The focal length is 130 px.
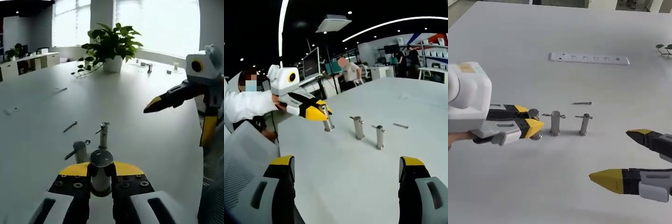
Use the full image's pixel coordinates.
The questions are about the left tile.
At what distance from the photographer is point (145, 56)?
7.482 ft

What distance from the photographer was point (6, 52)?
204.8 centimetres

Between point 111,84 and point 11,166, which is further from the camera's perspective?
point 111,84

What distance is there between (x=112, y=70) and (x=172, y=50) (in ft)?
6.114

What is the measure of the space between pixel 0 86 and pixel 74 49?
9.875 feet

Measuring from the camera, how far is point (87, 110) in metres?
0.396

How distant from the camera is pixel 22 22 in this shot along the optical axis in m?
3.138

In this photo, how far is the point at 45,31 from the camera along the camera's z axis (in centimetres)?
334.4

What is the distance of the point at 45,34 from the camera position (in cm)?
340.9

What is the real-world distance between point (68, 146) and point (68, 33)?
3816mm

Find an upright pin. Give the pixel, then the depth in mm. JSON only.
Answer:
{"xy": [100, 168], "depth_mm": 95}

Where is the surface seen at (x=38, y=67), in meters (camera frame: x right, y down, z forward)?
(-2.022, -1.238, 2.924)

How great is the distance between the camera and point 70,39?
121.18 inches

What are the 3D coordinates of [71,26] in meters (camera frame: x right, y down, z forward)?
(-1.103, -2.447, 2.867)

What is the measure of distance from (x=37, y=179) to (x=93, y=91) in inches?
16.64

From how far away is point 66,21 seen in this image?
9.378ft

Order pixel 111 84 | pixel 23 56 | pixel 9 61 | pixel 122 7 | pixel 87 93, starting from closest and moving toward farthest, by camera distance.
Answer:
pixel 87 93 < pixel 111 84 < pixel 122 7 < pixel 9 61 < pixel 23 56

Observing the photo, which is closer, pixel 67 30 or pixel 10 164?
pixel 10 164
